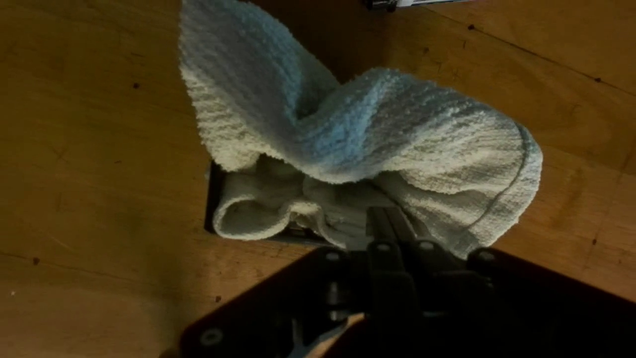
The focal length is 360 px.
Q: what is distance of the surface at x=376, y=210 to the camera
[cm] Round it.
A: 16
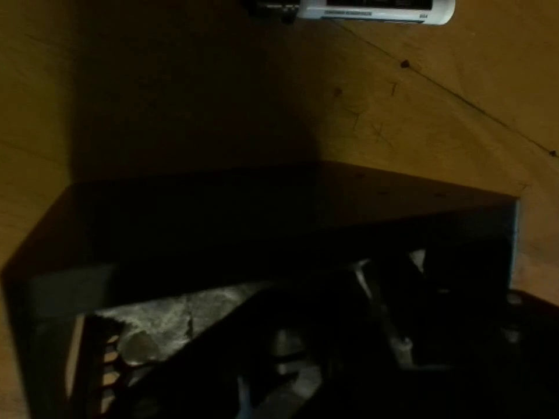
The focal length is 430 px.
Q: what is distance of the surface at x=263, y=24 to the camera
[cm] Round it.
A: 22
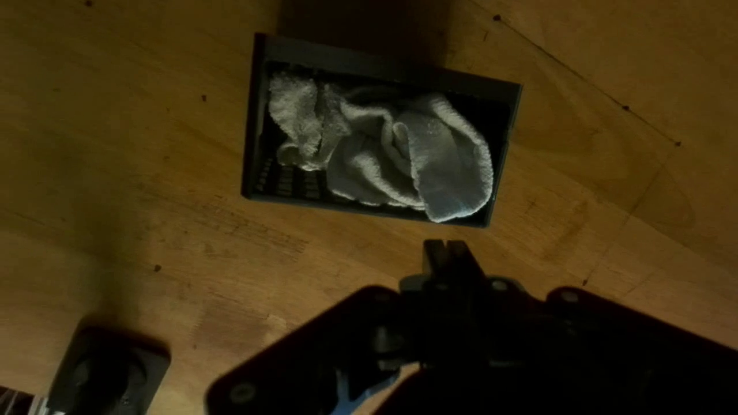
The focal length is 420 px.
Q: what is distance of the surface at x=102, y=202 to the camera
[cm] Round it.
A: 33
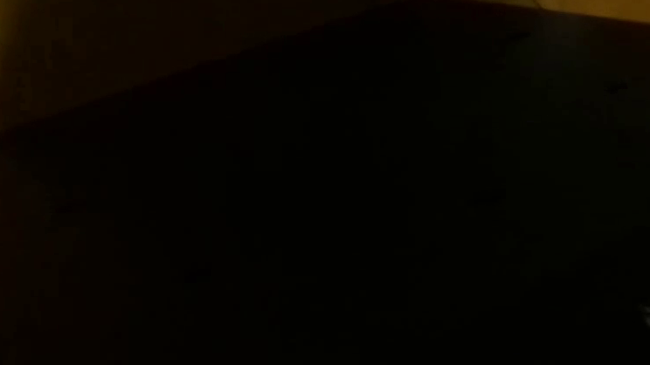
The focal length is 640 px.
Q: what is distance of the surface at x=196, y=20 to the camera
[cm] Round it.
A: 18
